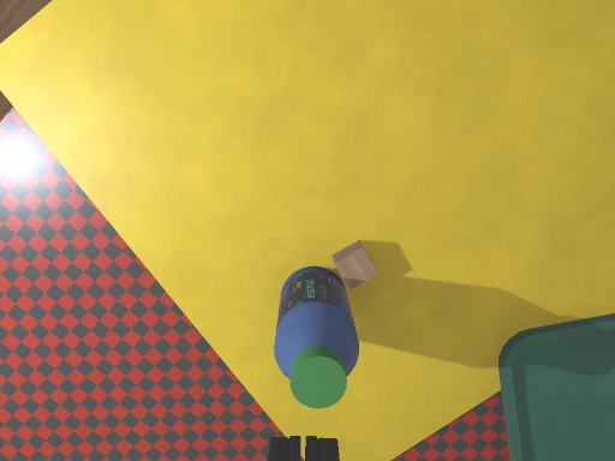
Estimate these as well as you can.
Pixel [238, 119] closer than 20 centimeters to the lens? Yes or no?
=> no
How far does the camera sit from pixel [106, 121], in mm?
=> 386 millimeters
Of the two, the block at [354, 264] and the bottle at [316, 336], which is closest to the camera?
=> the bottle
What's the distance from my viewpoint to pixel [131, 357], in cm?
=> 42.6 centimeters
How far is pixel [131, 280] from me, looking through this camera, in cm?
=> 41.3 centimeters
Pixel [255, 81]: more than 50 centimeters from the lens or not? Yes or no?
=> no
